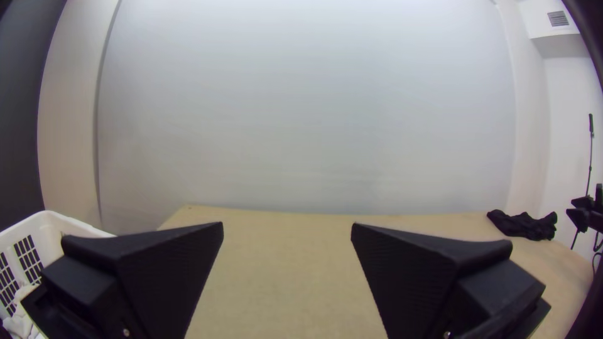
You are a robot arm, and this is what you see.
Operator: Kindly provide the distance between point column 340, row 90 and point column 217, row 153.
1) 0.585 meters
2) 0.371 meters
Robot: 2
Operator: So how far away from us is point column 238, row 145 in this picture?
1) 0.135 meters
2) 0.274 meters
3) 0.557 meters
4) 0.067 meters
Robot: 3
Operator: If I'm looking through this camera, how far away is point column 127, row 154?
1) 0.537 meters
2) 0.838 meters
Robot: 1
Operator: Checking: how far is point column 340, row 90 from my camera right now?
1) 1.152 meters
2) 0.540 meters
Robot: 2
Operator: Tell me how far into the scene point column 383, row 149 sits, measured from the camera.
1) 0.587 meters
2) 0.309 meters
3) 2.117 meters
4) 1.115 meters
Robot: 1
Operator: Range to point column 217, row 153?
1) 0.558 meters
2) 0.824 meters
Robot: 1
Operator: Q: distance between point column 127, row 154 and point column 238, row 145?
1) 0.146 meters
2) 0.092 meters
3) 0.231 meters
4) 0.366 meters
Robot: 4
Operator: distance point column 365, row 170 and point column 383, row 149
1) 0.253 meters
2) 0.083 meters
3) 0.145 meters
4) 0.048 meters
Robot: 2
